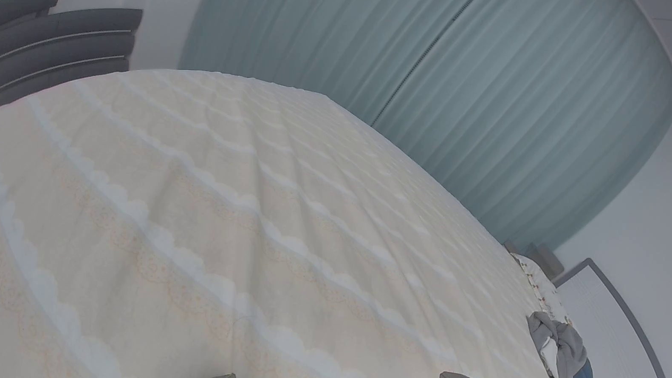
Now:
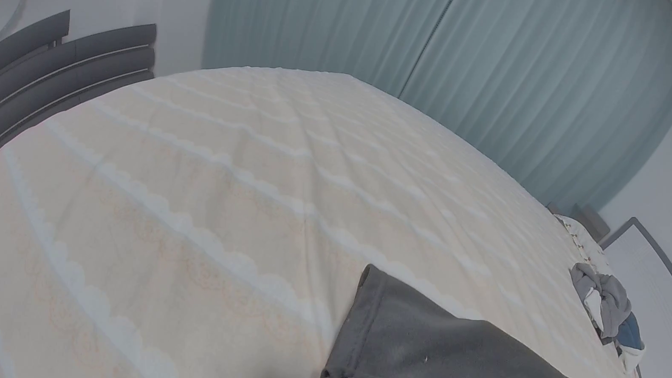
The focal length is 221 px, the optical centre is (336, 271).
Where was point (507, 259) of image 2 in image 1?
[472, 327]
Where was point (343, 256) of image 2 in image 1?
[282, 373]
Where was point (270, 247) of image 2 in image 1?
[183, 370]
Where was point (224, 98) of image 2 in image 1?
[173, 109]
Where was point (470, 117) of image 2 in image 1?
[439, 153]
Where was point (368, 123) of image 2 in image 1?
[336, 156]
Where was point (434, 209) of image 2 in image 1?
[400, 276]
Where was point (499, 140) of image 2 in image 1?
[465, 177]
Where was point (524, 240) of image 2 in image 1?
[487, 295]
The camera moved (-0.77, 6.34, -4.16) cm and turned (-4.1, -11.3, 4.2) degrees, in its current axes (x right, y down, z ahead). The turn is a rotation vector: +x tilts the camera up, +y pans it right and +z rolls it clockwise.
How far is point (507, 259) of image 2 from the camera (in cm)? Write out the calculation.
Match in image 1: (472, 327)
Lens distortion: too large to triangulate
Estimated depth: about 28.2 cm
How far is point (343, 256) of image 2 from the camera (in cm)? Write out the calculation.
Match in image 1: (282, 373)
Lens distortion: too large to triangulate
Estimated depth: about 16.9 cm
